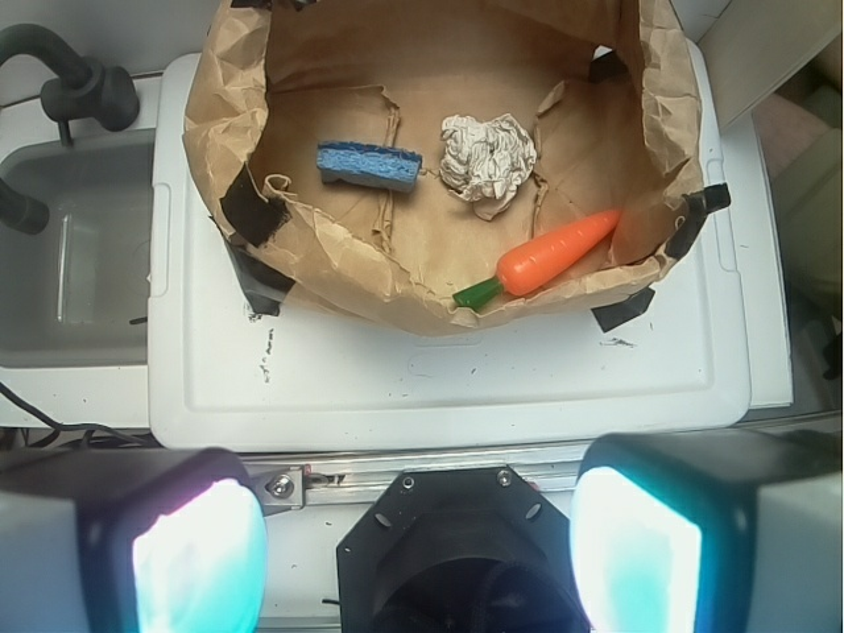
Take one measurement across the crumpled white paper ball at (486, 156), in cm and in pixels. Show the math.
Real span ≈ 6.5 cm
Edge pixels: (443, 120), (520, 186)
Span in the image = √((520 - 443)² + (186 - 120)²) = 101 px
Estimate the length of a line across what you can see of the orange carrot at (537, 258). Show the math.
Real span ≈ 2.8 cm
Edge pixels: (527, 241), (550, 280)
Span in the image = √((550 - 527)² + (280 - 241)²) = 45 px
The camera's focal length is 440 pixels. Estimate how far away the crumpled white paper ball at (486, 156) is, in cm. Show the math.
Distance from the camera = focal length · real span / span in the image = 440 · 6.5 / 101 = 28.3 cm
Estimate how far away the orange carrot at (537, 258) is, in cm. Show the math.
Distance from the camera = focal length · real span / span in the image = 440 · 2.8 / 45 = 27.4 cm
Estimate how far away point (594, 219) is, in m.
0.274
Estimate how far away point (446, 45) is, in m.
0.296
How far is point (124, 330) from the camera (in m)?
0.377
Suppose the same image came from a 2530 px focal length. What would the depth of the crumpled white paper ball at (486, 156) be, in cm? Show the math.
Distance from the camera = focal length · real span / span in the image = 2530 · 6.5 / 101 = 162.8 cm
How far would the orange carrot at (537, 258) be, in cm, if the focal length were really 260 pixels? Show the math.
Distance from the camera = focal length · real span / span in the image = 260 · 2.8 / 45 = 16.2 cm
